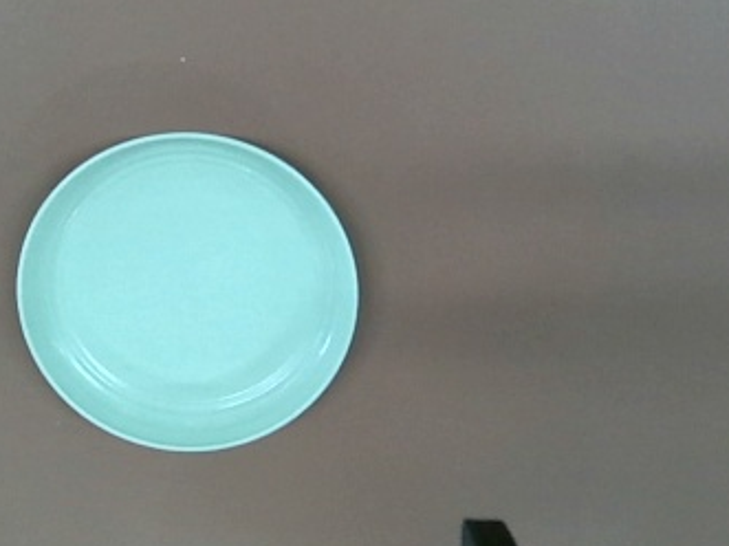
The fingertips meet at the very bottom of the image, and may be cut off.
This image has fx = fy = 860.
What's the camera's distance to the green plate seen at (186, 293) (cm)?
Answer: approximately 51.8cm
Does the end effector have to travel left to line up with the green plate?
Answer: yes
